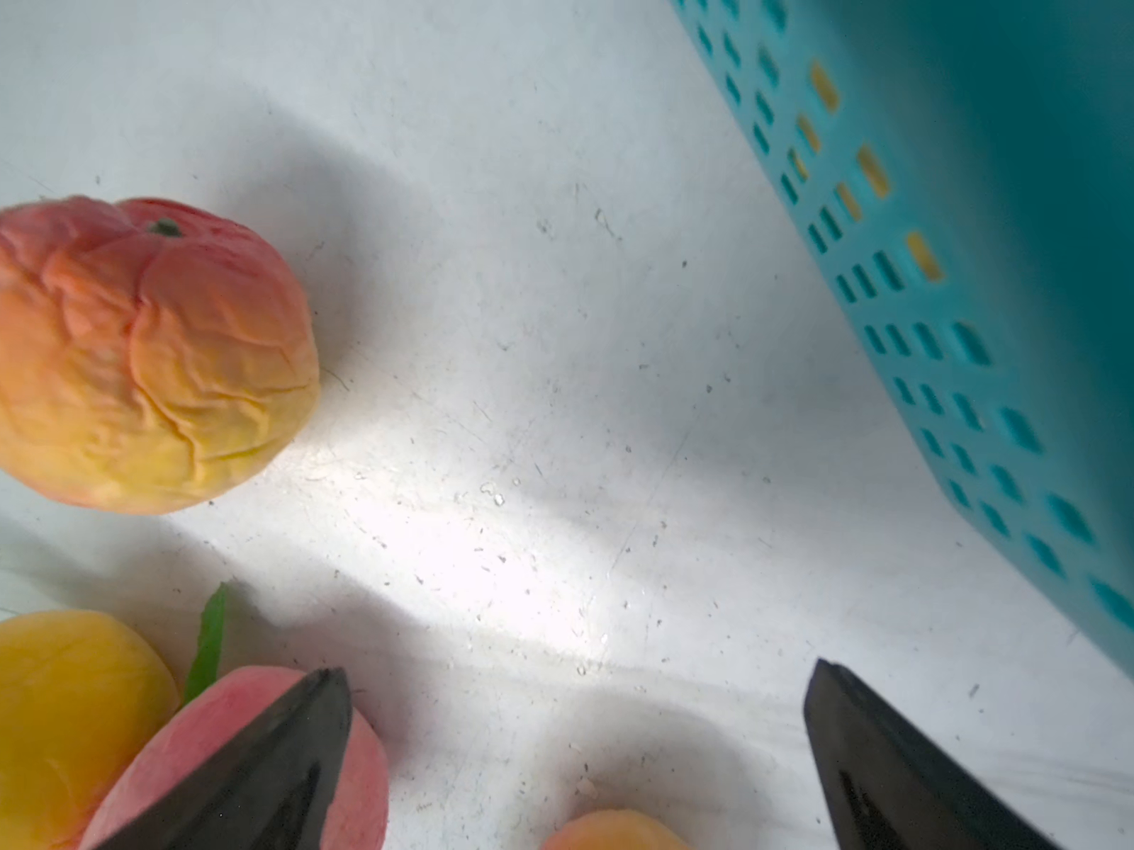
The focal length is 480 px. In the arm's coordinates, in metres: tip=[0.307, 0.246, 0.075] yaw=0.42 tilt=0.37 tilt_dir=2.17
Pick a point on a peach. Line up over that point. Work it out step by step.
Peach: at (130, 349)
Going straight down, the gripper lands at: (591, 575)
Offset right in the picture ~ -0.087 m
Offset up in the picture ~ 0.063 m
Picture right, in the arm's axes = (cos(yaw), sin(yaw)) = (cos(0.42), sin(0.42)) = (0.913, 0.408)
Picture up, in the arm's axes = (-sin(yaw), cos(yaw)) = (-0.408, 0.913)
Move = offset right * picture right + offset up * picture up = -0.087 * (0.913, 0.408) + 0.063 * (-0.408, 0.913) = (-0.105, 0.022) m
New position = tip + move = (0.307, 0.246) + (-0.105, 0.022) = (0.202, 0.268) m
Length of the move = sqrt((-0.105)**2 + 0.022**2) = 0.107 m
Lined up to begin with (within 0.02 m)? 0.107 >= 0.02, so no
